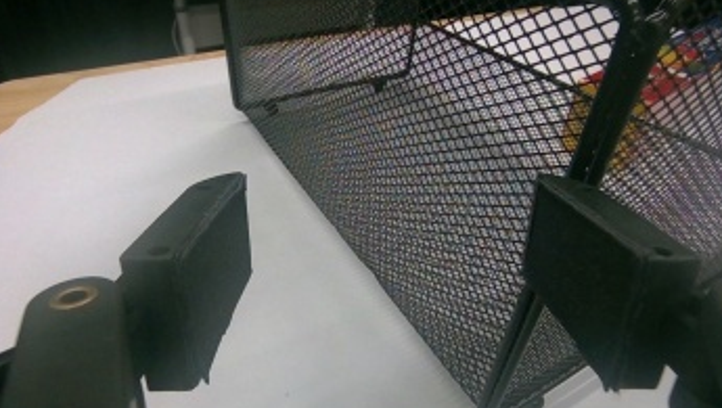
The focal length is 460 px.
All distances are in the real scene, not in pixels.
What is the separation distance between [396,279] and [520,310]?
0.084m

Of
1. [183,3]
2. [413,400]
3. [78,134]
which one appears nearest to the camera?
[413,400]

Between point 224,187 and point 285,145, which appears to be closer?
point 224,187

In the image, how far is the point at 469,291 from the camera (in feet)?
0.535

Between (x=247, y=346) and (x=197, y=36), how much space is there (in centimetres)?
173.1

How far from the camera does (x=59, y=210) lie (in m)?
0.280

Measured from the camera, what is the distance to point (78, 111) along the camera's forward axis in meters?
0.389

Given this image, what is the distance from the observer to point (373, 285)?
0.237 meters

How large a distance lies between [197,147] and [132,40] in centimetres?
145.8

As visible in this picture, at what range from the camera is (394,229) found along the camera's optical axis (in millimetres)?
204

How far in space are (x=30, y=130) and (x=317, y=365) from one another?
32.0 cm

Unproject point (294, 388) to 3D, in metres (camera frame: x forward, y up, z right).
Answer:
(0.189, -0.078, -0.028)

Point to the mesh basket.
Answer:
[461,176]

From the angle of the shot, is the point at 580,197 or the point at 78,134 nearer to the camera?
the point at 580,197

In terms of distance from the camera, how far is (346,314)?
0.727 ft

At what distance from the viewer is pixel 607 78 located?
91 mm

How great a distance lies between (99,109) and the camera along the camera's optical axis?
39.3cm

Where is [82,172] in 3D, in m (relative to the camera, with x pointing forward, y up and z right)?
(0.314, 0.022, -0.193)
